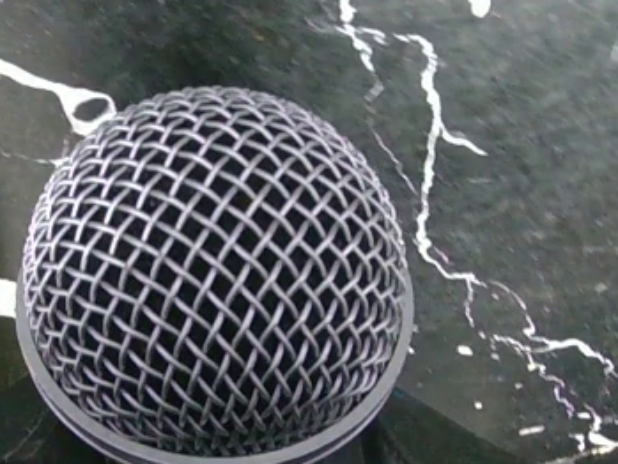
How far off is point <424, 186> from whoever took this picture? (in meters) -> Roughly 0.153 m.
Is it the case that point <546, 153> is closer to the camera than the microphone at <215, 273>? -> No.
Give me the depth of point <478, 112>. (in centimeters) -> That's 14.2 cm.
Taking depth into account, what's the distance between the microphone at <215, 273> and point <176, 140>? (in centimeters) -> That's roughly 2.0 cm.
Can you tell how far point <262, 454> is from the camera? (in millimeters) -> Estimated at 88 mm.
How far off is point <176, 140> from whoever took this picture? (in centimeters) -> The camera is 9.0 cm from point <176, 140>.
